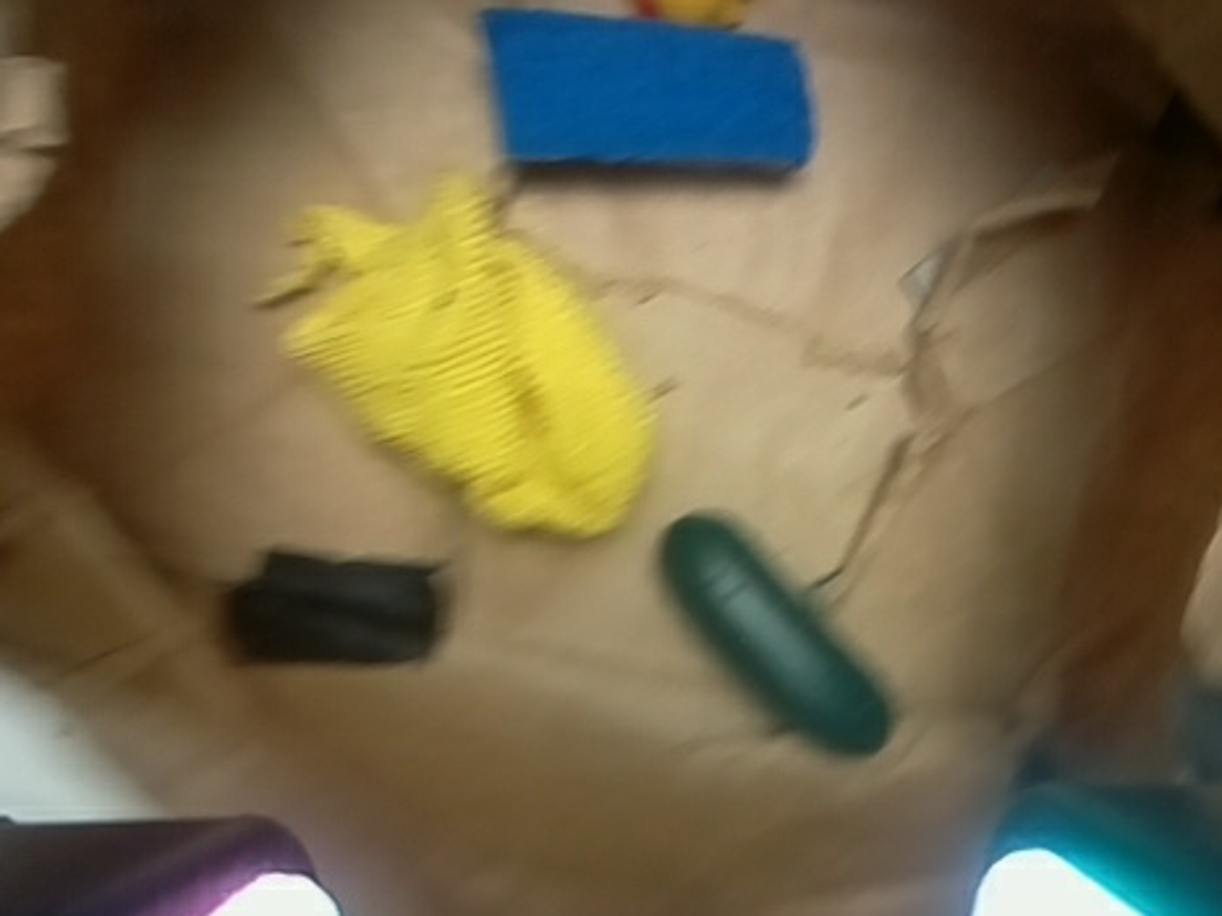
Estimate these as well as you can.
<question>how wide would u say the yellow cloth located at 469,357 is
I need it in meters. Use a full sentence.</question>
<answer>Measured across, the yellow cloth located at 469,357 comes to 0.048 m.</answer>
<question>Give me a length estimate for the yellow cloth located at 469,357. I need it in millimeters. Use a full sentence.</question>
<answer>At its longest, the yellow cloth located at 469,357 measures roughly 96 mm.</answer>
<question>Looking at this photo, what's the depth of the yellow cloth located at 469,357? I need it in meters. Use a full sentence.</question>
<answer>In this image, the depth of the yellow cloth located at 469,357 is roughly 0.167 m.</answer>
